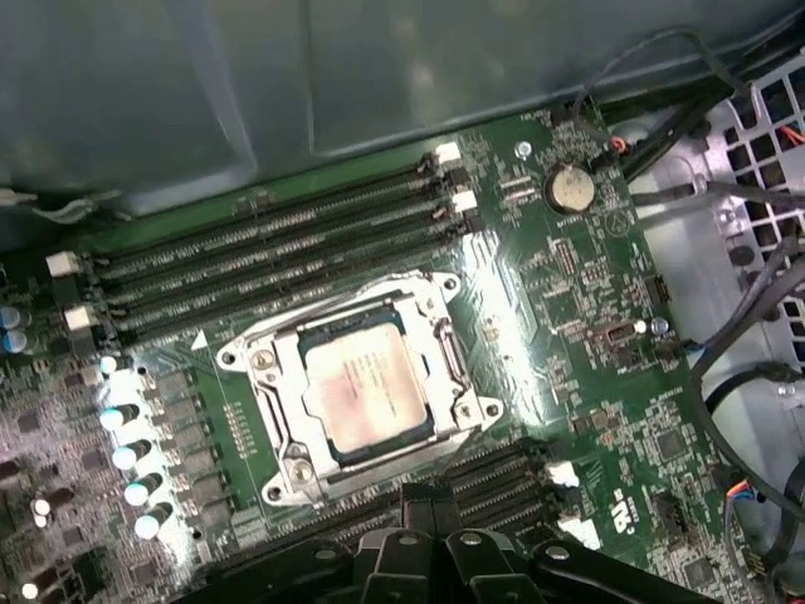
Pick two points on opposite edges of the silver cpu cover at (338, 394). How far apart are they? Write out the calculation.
Physical span ≈ 8.2 cm
Opposite edges: (263, 421), (459, 353)
Span in the image = sqrt((459 - 263)^2 + (421 - 353)^2) = 207 px
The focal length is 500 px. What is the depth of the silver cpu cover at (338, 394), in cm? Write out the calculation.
Distance from the camera = focal length * physical span / span in the image = 500 * 8.2 / 207 = 19.8 cm
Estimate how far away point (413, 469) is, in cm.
20.3
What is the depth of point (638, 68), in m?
0.22
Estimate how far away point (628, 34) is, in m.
0.18
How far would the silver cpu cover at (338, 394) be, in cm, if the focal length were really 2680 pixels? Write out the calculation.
Distance from the camera = focal length * physical span / span in the image = 2680 * 8.2 / 207 = 106.2 cm
